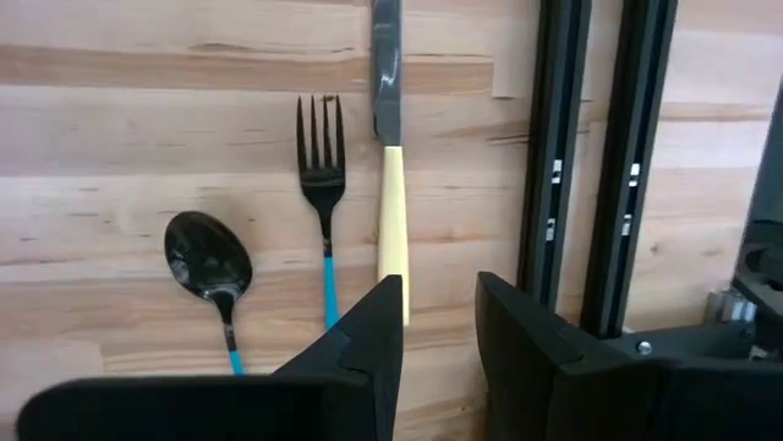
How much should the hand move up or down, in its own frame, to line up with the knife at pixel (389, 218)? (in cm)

Shift 2.3 centimeters down.

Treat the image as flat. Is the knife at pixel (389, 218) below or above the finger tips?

In the image, the knife at pixel (389, 218) is above the finger tips.

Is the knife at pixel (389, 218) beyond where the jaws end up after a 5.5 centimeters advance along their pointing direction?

yep

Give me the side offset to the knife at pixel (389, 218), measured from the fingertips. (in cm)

Something like 1.6 centimeters left.

